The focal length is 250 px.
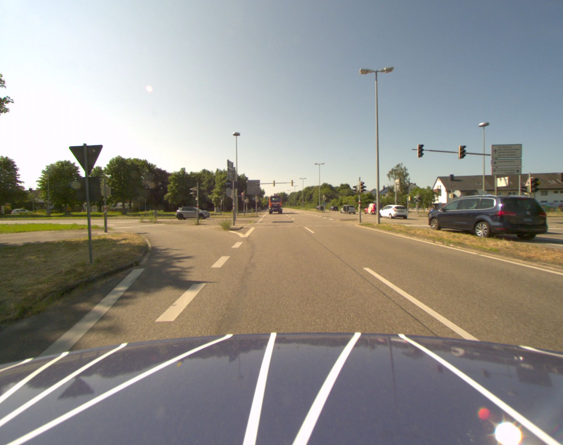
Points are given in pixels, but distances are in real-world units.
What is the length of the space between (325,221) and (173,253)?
52.1 feet

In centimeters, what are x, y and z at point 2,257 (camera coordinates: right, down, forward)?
(-956, 118, 828)

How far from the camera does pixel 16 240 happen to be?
12922 millimetres

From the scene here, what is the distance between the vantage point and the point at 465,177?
79970mm

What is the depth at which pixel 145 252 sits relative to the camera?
870 cm

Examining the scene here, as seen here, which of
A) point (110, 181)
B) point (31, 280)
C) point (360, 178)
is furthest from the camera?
point (110, 181)

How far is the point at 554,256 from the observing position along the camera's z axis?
22.5 feet

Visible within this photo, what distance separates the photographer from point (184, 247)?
10.4m

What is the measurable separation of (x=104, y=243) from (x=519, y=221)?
53.7 ft

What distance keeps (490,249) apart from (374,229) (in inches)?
285

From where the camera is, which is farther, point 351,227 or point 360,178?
point 360,178

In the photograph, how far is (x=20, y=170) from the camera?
46.5 m

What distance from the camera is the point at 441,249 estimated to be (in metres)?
8.66

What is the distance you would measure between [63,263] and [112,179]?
4928cm

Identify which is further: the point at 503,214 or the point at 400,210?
the point at 400,210

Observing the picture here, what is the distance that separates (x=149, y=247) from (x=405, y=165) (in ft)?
231

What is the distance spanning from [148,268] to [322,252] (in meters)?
5.45

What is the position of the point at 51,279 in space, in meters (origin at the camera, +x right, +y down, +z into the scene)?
(-5.10, 1.25, 5.43)

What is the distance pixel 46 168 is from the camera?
4471cm

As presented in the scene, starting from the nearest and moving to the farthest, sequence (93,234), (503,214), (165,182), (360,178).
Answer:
(503,214) < (93,234) < (360,178) < (165,182)

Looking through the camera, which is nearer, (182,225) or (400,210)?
(182,225)

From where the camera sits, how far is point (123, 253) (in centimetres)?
836

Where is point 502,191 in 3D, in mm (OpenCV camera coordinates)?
(64248, -9256, 74442)
